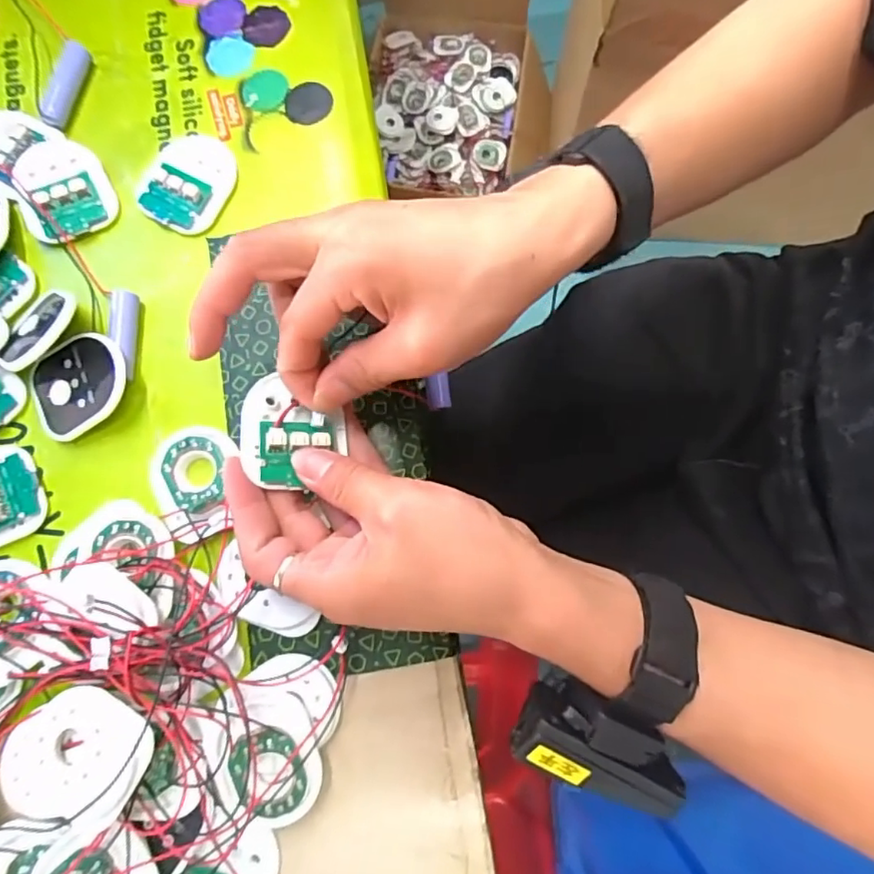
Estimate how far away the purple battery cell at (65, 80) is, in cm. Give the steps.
Edges: (82, 45), (48, 125)
Real span ~ 5.1 cm
Span in the image = sqrt((82 - 48)**2 + (125 - 45)**2) = 87 px
Focal length ~ 580 px
Distance from the camera = focal length * real span / span in the image = 580 * 5.1 / 87 = 34.0 cm
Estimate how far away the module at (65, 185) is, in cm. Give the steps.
Edges: (46, 141), (81, 238)
Real span ~ 5.8 cm
Span in the image = sqrt((81 - 46)**2 + (238 - 141)**2) = 103 px
Distance from the camera = focal length * real span / span in the image = 580 * 5.8 / 103 = 32.7 cm
